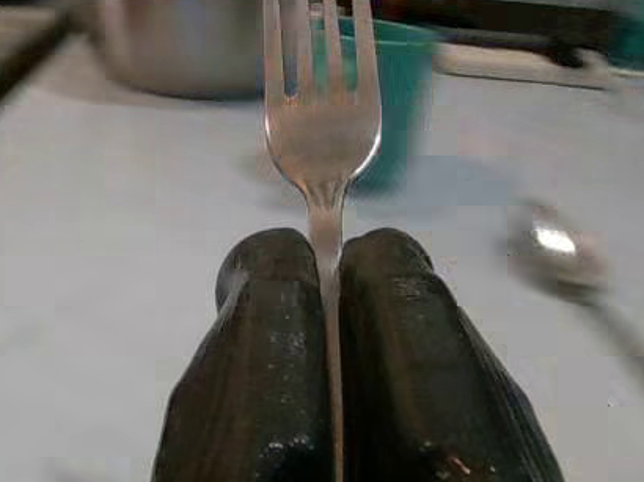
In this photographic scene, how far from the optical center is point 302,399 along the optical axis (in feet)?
0.203

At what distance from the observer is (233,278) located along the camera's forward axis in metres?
0.084

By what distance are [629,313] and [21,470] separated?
0.881 ft

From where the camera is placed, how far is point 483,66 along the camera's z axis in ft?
2.400

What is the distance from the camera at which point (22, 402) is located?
0.203 m

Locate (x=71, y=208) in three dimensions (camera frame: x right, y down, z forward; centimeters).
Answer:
(-13.4, -1.8, 32.5)

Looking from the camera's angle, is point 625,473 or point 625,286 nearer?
point 625,473

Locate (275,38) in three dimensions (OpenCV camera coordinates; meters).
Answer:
(-0.010, -0.043, 0.133)

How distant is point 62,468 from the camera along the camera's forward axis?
7.21 inches

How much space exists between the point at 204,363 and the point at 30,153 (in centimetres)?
36.9

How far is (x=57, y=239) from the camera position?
0.296m

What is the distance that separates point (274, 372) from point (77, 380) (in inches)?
6.92

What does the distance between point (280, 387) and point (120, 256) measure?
0.801 feet

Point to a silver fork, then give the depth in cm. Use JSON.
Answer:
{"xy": [319, 105], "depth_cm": 12.5}

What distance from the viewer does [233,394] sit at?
0.061m

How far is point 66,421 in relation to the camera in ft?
0.653

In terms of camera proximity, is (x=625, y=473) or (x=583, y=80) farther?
(x=583, y=80)

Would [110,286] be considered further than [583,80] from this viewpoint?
No
